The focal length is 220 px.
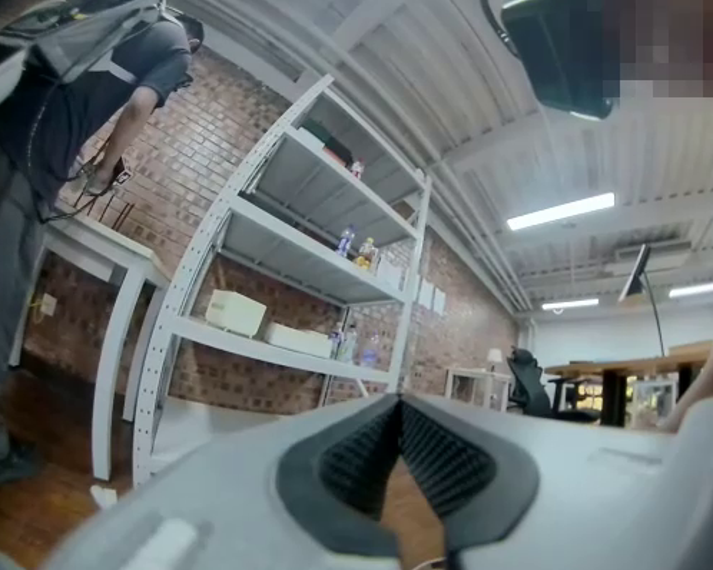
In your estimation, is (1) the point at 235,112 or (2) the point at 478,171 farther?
(2) the point at 478,171

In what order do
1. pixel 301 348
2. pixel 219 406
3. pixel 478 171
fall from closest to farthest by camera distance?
1. pixel 301 348
2. pixel 219 406
3. pixel 478 171

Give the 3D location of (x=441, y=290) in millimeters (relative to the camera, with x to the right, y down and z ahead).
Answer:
(1040, 59, 2509)

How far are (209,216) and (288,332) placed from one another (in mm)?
490

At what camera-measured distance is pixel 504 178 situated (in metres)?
2.176

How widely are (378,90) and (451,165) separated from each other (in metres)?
1.074

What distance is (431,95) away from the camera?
164.9 cm

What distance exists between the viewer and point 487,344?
319.6 cm

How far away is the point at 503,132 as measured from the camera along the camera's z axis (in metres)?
1.579

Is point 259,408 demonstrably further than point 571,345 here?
No

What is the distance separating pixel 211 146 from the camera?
1098 millimetres

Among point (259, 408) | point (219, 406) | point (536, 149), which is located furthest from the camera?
point (536, 149)

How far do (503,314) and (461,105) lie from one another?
395.2cm

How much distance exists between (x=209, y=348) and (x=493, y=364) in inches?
121.24

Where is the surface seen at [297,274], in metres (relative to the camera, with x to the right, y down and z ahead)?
(-0.337, -0.061, 1.217)

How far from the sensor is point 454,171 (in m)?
2.061

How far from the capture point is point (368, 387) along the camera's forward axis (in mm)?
1656

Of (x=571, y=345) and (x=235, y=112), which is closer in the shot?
(x=235, y=112)

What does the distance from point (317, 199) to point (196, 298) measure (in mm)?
849

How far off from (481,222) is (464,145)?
1.040 metres

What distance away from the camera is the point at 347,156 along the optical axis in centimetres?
99.1

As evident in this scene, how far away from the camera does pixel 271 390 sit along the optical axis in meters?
1.162

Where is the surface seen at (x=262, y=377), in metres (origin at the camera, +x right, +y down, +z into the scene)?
(-0.546, 0.523, 1.151)
